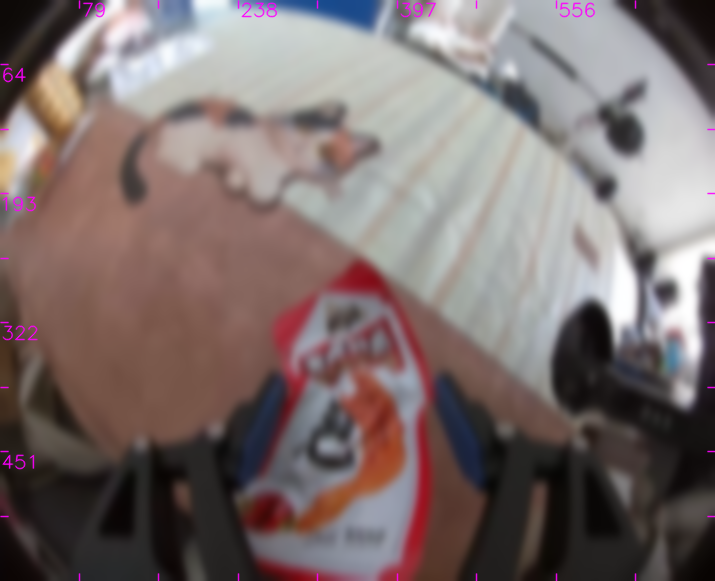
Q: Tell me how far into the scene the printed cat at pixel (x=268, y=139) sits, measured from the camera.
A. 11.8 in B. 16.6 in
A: A
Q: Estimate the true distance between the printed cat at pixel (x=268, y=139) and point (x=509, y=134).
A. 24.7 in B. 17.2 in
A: B
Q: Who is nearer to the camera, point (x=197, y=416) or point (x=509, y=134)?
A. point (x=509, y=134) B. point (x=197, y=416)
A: B
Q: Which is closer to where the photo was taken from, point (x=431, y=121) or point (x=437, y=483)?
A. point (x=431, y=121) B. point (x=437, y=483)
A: B
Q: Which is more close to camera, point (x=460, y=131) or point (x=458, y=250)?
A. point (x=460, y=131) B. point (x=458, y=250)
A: B
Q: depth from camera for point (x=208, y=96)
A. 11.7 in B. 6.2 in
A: A
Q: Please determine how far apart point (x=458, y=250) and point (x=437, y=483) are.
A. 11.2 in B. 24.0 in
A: A
